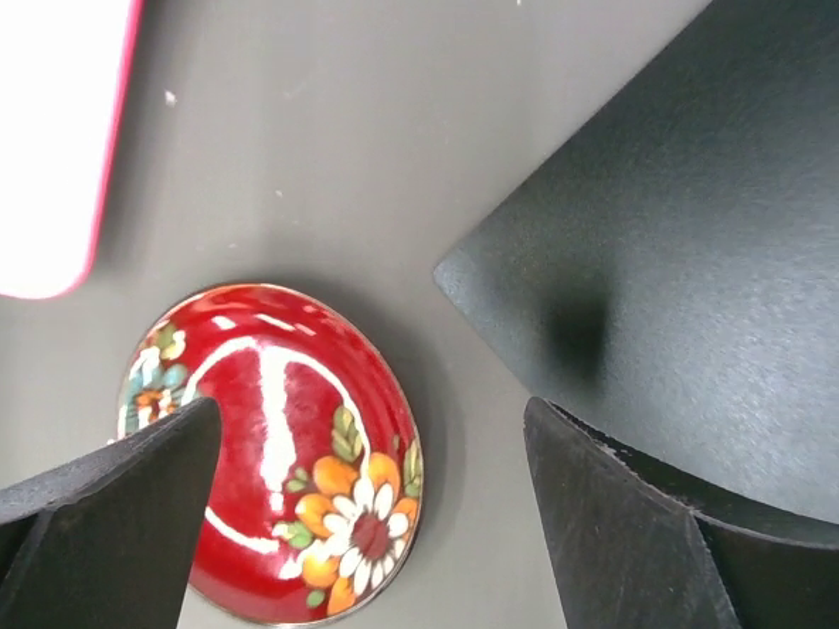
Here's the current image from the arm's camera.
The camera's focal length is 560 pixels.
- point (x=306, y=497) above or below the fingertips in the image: below
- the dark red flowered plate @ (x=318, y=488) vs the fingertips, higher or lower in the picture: lower
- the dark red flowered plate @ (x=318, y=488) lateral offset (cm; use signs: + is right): -2.7
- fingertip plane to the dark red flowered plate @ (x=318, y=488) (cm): 2.8
